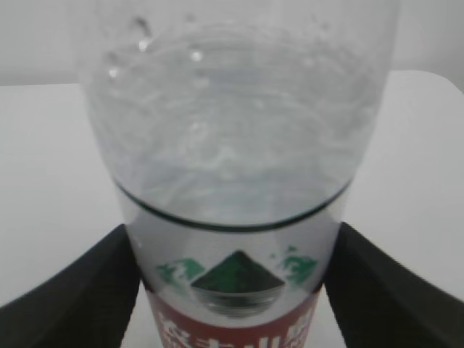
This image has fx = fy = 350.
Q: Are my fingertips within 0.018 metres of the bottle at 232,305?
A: no
